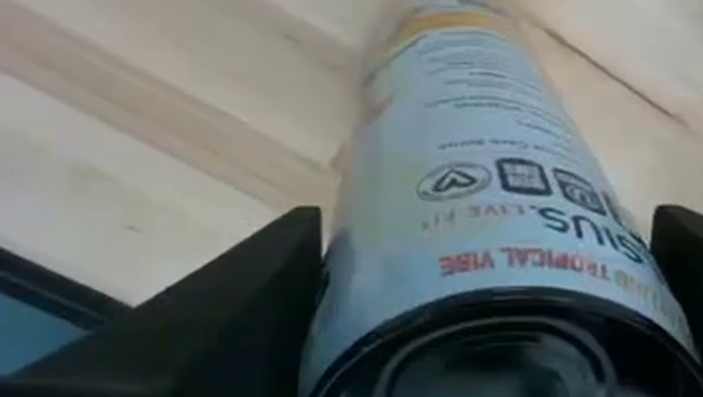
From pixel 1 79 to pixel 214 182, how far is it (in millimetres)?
78

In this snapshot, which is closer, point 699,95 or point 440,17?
point 440,17

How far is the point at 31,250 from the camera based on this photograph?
0.896 ft

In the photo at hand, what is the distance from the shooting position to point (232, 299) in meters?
0.077

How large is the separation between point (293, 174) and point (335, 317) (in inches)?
6.37

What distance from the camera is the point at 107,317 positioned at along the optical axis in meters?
0.281

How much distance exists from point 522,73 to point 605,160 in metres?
0.107

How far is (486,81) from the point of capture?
126 millimetres

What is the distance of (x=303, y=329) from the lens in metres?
0.097

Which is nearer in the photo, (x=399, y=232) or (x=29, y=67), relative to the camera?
(x=399, y=232)

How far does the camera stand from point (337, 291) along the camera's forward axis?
90 millimetres

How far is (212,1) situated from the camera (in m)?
0.214

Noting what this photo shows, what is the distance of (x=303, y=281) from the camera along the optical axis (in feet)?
0.313

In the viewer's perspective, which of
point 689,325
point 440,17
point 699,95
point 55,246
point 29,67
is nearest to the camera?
point 689,325

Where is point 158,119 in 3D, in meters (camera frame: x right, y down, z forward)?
(-0.067, -0.028, 0.238)

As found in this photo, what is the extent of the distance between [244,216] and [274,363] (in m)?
0.172

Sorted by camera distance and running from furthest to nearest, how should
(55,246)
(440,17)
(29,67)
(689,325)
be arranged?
1. (55,246)
2. (29,67)
3. (440,17)
4. (689,325)

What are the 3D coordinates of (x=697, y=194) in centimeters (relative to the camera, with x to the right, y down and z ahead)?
(13.0, -0.1, 23.2)

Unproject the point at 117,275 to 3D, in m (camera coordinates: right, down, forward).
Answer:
(-0.090, 0.029, 0.275)

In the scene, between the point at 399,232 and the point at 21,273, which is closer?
the point at 399,232

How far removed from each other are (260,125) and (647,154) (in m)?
0.139

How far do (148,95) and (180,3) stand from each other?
3.6cm

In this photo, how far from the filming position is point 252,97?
0.230 meters
